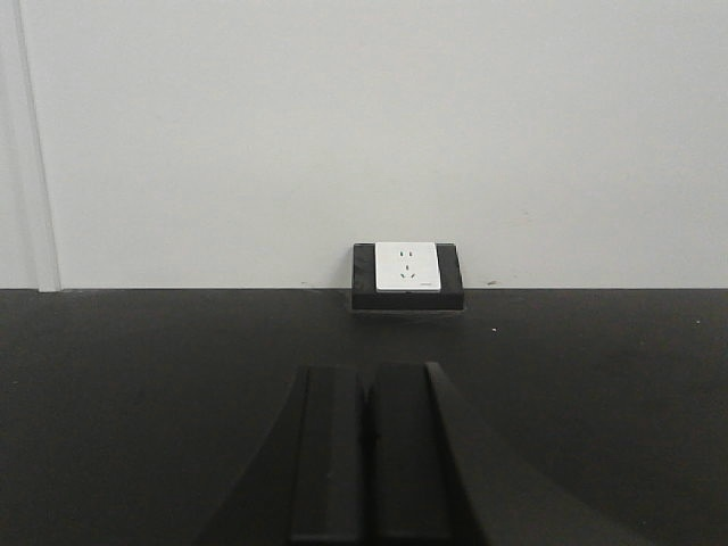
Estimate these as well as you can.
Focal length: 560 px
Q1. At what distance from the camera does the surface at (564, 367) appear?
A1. About 585 mm

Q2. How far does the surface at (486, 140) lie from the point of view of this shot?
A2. About 773 mm

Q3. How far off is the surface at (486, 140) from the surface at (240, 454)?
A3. About 527 mm

